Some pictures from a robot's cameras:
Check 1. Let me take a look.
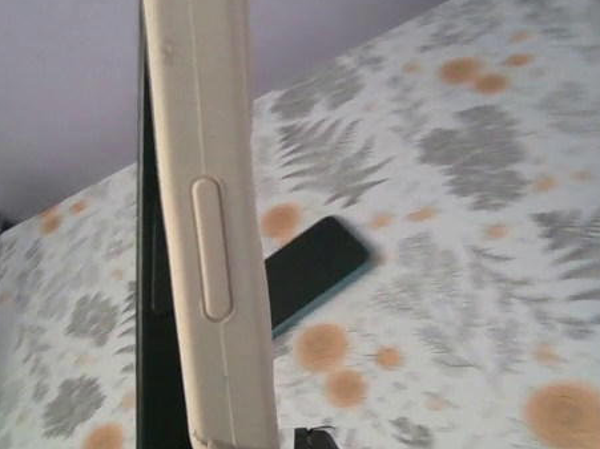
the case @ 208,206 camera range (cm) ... 7
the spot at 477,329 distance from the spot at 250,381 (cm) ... 36
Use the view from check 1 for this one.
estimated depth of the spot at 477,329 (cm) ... 41
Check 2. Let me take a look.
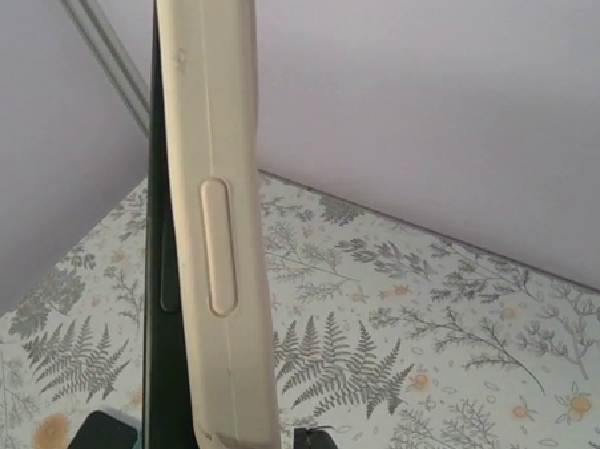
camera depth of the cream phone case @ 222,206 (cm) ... 7
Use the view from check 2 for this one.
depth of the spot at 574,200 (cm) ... 43
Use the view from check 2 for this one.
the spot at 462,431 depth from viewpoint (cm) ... 43
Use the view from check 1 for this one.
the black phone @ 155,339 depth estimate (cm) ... 8
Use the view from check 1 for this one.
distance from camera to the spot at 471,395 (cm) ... 38
